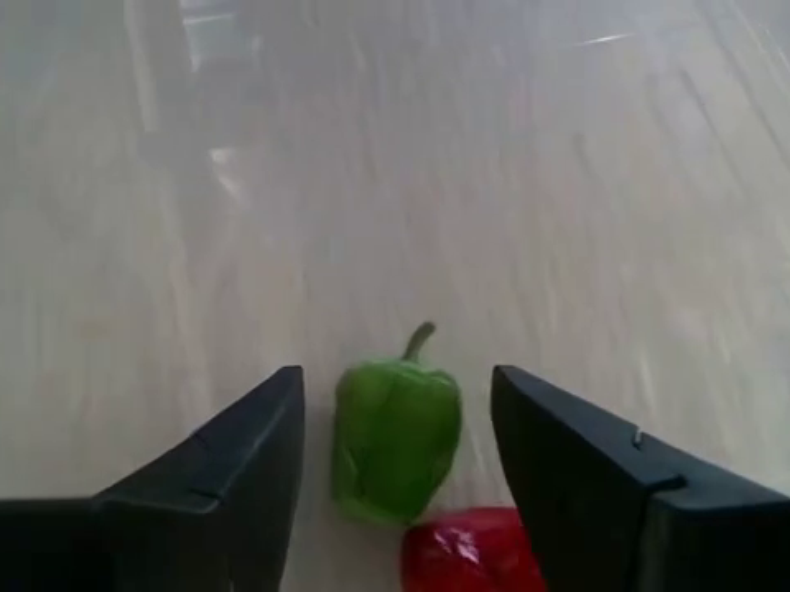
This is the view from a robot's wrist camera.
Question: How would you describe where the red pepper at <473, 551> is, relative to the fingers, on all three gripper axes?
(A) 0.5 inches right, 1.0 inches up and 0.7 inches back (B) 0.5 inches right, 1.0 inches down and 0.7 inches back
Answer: (B)

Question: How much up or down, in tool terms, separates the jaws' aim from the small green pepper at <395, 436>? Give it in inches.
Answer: 0.3 inches down

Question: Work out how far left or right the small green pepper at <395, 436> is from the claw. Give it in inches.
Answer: 0.1 inches left

